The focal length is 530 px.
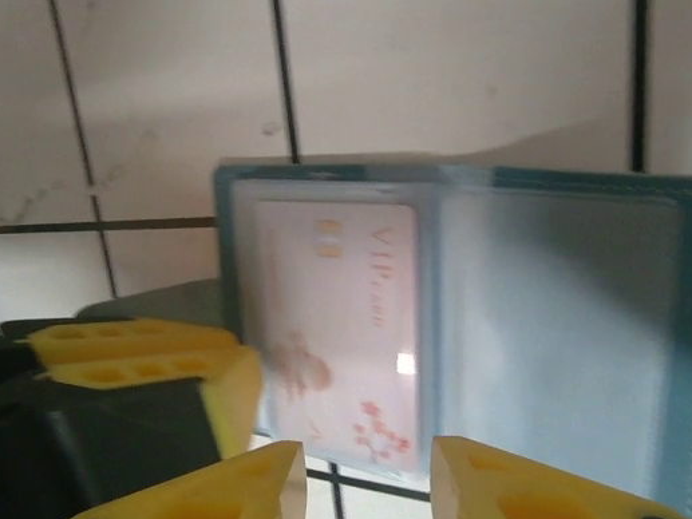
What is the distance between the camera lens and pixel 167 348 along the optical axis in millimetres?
167

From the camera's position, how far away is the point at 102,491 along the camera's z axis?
12.2cm

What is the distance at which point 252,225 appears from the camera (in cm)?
17.8

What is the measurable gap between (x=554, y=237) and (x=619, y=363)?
0.120ft

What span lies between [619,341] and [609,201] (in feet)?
0.119

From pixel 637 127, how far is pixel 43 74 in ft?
0.715

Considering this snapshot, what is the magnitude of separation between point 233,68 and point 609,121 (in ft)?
0.382

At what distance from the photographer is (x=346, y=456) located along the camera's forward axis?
182 millimetres

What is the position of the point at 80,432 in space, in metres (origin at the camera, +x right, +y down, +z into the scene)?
(-0.059, 0.039, 0.117)

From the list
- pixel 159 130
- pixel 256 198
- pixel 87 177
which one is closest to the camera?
pixel 256 198

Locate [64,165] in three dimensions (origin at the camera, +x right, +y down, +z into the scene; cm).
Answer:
(-11.8, -4.0, 22.4)

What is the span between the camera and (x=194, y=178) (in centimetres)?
19.5

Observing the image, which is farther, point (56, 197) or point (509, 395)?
point (56, 197)

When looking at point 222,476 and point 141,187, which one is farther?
point 141,187

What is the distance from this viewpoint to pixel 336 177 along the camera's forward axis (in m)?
0.165

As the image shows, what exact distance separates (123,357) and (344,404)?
7.1 centimetres

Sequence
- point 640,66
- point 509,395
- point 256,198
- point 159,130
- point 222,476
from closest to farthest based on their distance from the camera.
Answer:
point 222,476 → point 640,66 → point 509,395 → point 256,198 → point 159,130

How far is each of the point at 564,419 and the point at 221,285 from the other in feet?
0.401

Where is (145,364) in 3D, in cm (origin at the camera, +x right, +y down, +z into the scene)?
(-5.5, 2.9, 14.5)

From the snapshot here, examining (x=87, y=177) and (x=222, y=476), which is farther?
(x=87, y=177)

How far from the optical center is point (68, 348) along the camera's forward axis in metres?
0.152

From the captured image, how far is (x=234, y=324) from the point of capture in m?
0.194

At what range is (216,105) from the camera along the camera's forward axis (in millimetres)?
183
